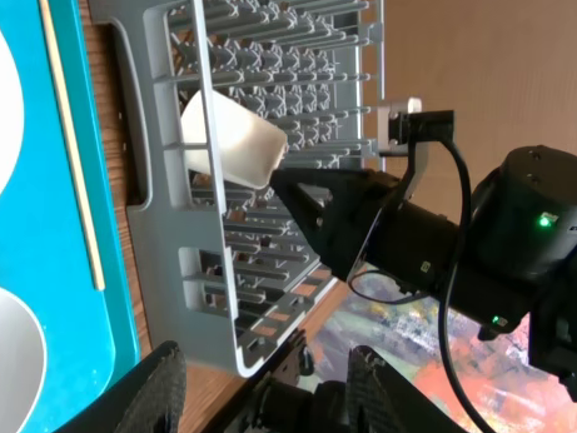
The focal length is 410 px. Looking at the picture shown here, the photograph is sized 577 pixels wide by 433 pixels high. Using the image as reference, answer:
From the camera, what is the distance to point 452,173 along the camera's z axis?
2.907 feet

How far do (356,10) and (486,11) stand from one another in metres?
0.320

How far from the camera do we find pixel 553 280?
254 mm

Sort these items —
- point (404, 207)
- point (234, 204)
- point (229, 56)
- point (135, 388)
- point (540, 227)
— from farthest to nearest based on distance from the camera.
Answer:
1. point (234, 204)
2. point (229, 56)
3. point (404, 207)
4. point (540, 227)
5. point (135, 388)

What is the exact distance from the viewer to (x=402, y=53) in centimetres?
87.1

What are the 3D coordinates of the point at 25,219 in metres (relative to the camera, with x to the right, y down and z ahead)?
(-0.187, 0.002, 0.278)

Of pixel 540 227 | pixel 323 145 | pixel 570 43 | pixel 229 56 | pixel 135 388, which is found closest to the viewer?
pixel 135 388

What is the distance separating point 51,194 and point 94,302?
98 mm

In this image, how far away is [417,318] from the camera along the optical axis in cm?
104.1

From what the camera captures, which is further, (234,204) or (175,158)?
(234,204)

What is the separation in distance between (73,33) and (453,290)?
0.326m

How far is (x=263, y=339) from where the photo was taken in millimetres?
429

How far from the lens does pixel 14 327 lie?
0.245 meters

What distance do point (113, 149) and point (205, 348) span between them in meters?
0.195

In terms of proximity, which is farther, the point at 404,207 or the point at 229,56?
the point at 229,56

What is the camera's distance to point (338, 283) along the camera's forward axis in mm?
863

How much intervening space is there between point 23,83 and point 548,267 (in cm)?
35.8

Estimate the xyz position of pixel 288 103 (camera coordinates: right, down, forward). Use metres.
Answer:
(-0.001, -0.161, 0.579)

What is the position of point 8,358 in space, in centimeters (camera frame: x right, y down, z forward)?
(-18.2, 9.2, 25.2)

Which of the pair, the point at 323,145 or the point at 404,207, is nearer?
the point at 404,207

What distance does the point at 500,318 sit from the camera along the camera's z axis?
0.886 feet

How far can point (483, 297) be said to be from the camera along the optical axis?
0.891 feet

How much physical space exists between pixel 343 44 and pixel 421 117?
0.443m
